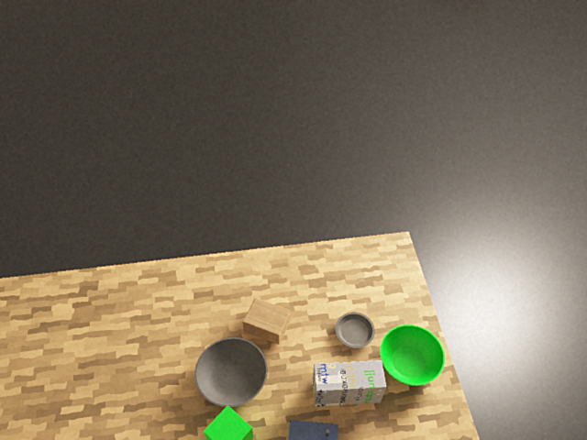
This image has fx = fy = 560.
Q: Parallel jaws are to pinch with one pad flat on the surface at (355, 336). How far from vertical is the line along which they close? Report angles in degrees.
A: 0
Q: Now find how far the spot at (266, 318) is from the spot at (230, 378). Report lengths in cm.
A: 12.1
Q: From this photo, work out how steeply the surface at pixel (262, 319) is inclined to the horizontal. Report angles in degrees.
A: 0
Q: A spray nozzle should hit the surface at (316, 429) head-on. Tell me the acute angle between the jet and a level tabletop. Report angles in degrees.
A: 90
